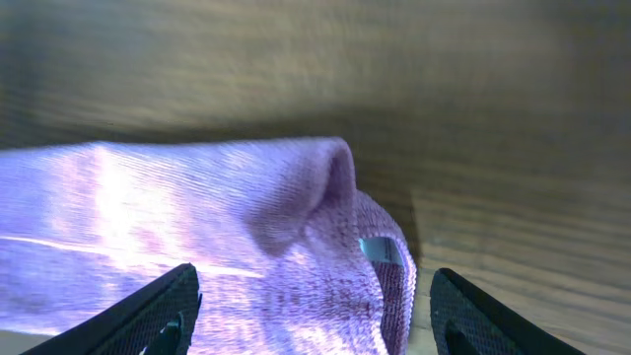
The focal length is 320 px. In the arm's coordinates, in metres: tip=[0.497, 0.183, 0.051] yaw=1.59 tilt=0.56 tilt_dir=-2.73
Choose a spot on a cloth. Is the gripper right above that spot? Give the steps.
Cloth: pixel (248, 208)
Going straight down, the gripper lands at: (333, 269)
Error right in the picture ≈ -0.039 m
Error up in the picture ≈ 0.025 m
Picture right, in the arm's axes = (cos(yaw), sin(yaw)) = (cos(1.59), sin(1.59)) = (-0.019, 1.000)
Picture up, in the arm's axes = (-sin(yaw), cos(yaw)) = (-1.000, -0.019)
Move = error right * picture right + error up * picture up = -0.039 * (-0.019, 1.000) + 0.025 * (-1.000, -0.019) = (-0.024, -0.039) m
New position = tip + move = (0.497, 0.183) + (-0.024, -0.039) = (0.473, 0.144) m
Distance to move = sqrt((-0.024)^2 + (-0.039)^2) = 0.046 m
Lined up (within 0.02 m)? 0.046 >= 0.02, so no
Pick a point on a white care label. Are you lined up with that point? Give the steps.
White care label: pixel (380, 249)
Going straight down, the gripper lands at: (333, 269)
Error right in the picture ≈ 0.018 m
Error up in the picture ≈ 0.008 m
Picture right, in the arm's axes = (cos(yaw), sin(yaw)) = (cos(1.59), sin(1.59)) = (-0.019, 1.000)
Picture up, in the arm's axes = (-sin(yaw), cos(yaw)) = (-1.000, -0.019)
Move = error right * picture right + error up * picture up = 0.018 * (-0.019, 1.000) + 0.008 * (-1.000, -0.019) = (-0.008, 0.018) m
New position = tip + move = (0.497, 0.183) + (-0.008, 0.018) = (0.489, 0.201) m
Distance to move = sqrt((-0.008)^2 + 0.018^2) = 0.01970 m
Lined up (within 0.02 m)? 0.01970 < 0.02, so yes
